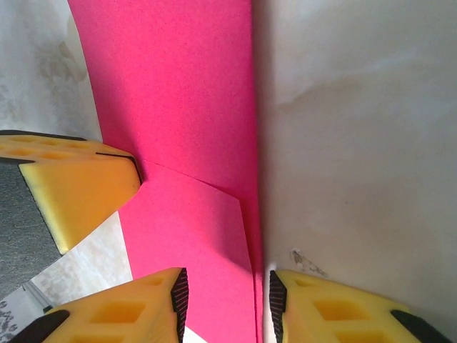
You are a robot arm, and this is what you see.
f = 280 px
Question: In your own frame, how far and which ways do you need to move to touch the paper at (x=170, y=62) in centimeters?
Answer: 1.9 centimeters left, 6.6 centimeters up and 2.9 centimeters forward

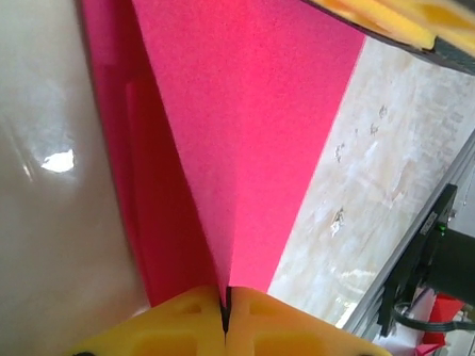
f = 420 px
Question: In your own frame, how far and which ways do you need to move to touch the pink sheet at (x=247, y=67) in centimeters?
Answer: 0.5 centimeters right, 4.8 centimeters up and 2.6 centimeters forward

